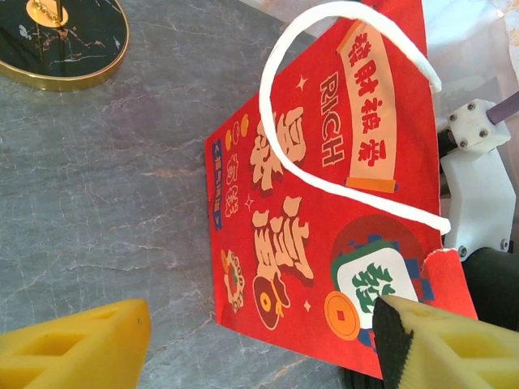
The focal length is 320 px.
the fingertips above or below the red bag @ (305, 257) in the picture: below
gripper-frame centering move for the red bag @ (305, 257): 0.029m right and 0.050m down
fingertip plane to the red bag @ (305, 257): 0.095m
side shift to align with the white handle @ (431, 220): 0.071m right
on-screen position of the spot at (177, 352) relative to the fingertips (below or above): below
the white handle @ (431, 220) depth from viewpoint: 0.131m
